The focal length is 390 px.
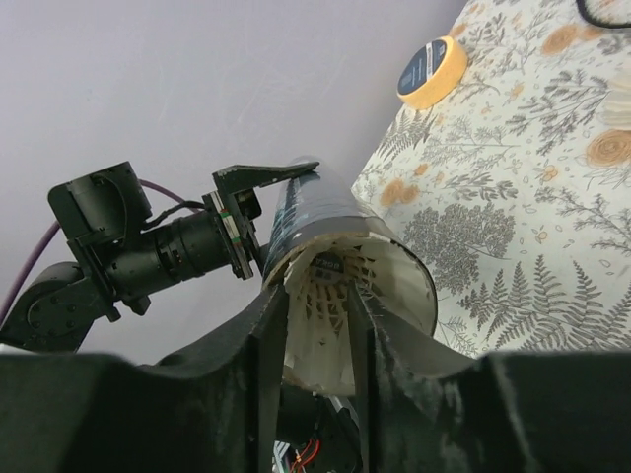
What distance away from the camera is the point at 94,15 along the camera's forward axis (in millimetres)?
522

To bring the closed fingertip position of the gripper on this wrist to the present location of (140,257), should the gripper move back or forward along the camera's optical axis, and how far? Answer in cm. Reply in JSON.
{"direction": "forward", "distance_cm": 18.6}

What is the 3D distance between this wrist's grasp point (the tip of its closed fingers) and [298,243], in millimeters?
21

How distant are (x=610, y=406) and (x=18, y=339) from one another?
383 millimetres

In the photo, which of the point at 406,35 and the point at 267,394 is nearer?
the point at 267,394

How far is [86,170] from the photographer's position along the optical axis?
579 mm

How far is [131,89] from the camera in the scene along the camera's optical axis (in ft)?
1.854

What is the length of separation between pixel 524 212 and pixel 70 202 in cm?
40.2

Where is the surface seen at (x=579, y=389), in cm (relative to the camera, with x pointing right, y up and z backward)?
(2.2, -1.2, -3.2)

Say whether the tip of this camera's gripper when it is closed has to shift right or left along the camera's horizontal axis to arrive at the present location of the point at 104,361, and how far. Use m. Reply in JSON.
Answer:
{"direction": "left", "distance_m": 0.017}

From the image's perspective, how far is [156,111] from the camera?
0.586m

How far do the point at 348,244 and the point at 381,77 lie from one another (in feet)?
2.014

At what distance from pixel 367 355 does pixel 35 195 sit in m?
0.658

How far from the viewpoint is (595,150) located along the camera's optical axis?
338mm

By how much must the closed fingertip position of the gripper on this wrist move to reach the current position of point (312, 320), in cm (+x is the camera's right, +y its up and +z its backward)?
(-0.1, -1.4, -1.1)

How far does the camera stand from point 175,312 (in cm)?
70.1

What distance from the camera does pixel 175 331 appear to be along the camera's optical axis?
0.714 meters

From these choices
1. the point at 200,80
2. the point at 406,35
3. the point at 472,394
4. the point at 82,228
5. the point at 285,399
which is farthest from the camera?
the point at 406,35

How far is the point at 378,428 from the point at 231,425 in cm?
2.6

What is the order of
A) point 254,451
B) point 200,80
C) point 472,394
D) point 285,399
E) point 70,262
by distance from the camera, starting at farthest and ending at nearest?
point 200,80 > point 285,399 > point 70,262 > point 254,451 > point 472,394

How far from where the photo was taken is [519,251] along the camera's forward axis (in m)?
0.354

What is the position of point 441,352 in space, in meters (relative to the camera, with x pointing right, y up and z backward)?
(0.025, -0.023, -0.078)

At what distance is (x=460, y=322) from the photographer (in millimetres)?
370

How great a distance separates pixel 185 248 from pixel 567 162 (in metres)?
0.357

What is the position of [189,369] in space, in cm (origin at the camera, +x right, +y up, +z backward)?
(-2.2, -2.2, -6.6)

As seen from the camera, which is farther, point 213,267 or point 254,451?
point 213,267
